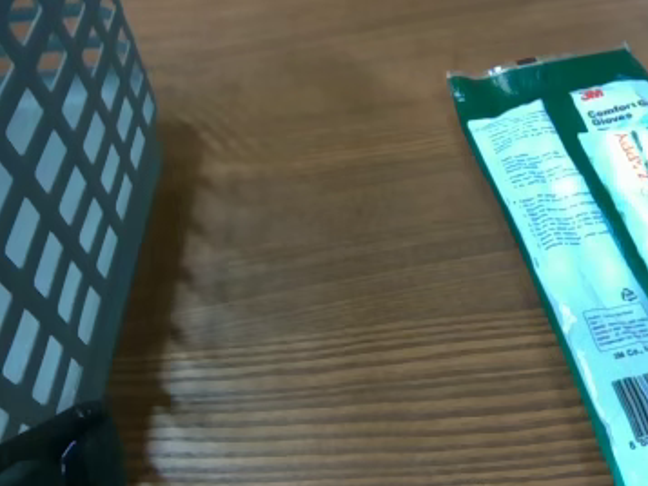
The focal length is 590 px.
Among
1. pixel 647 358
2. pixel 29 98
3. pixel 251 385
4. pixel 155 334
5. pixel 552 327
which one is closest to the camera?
pixel 29 98

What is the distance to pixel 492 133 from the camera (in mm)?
370

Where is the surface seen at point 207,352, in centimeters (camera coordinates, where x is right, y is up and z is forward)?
(-6.1, -5.9, 33.3)

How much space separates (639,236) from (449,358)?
0.394 feet

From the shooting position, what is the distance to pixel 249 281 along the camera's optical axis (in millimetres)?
354

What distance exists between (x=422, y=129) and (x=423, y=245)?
0.096 metres

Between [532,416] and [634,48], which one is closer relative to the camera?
[532,416]

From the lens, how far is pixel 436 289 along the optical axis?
0.327 m

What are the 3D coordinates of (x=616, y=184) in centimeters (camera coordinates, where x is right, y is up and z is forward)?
(16.3, 3.3, 30.8)

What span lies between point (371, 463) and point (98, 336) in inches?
5.75

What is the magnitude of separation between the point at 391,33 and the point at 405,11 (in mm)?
30

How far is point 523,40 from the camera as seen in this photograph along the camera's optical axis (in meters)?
0.434

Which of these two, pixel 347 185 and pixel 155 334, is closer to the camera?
pixel 155 334

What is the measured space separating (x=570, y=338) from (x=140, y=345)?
0.231 metres

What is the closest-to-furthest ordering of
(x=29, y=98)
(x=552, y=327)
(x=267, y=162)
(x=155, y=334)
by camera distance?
1. (x=29, y=98)
2. (x=552, y=327)
3. (x=155, y=334)
4. (x=267, y=162)

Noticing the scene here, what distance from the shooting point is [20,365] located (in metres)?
0.239

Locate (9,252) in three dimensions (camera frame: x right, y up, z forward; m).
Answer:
(-0.113, -0.003, 0.232)

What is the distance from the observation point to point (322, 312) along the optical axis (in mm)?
333

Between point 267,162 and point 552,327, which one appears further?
point 267,162

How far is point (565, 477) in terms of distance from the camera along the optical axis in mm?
260

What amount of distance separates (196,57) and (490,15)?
0.789 feet

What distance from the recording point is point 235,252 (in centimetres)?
36.7

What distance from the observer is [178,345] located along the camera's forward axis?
0.339 meters
